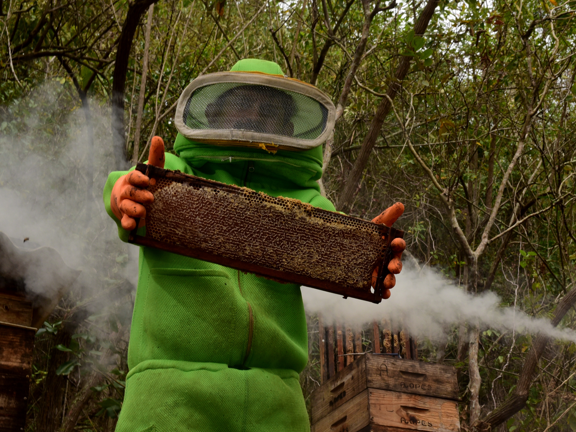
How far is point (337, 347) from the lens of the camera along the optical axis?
4.53 metres

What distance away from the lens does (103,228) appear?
19.5 feet

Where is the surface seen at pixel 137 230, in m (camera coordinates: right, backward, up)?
(-0.45, -2.35, -0.05)

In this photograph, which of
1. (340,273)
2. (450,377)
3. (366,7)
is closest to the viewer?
(340,273)

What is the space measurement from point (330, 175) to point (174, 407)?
552 cm

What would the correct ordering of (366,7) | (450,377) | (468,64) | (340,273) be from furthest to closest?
(468,64)
(366,7)
(450,377)
(340,273)

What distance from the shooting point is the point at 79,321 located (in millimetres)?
5923

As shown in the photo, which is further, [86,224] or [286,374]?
[86,224]

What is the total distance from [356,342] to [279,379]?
2.19 meters

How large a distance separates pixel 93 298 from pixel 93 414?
1.12 metres

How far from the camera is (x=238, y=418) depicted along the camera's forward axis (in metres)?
2.43

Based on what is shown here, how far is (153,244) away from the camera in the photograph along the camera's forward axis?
7.68ft

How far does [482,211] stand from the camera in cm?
770

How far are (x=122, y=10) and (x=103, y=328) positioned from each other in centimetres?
322

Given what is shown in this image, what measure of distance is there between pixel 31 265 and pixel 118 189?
1.28 meters

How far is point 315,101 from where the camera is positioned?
2.78m

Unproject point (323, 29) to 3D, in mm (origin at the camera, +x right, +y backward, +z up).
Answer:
(319, -6942, 1654)

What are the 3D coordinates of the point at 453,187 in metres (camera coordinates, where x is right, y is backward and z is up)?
(1.38, -6.40, 0.24)

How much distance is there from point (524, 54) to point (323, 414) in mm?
3691

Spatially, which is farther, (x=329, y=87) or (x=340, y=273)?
(x=329, y=87)

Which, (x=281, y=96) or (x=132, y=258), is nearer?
(x=281, y=96)

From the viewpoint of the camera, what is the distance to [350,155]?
26.4ft

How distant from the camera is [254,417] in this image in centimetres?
245
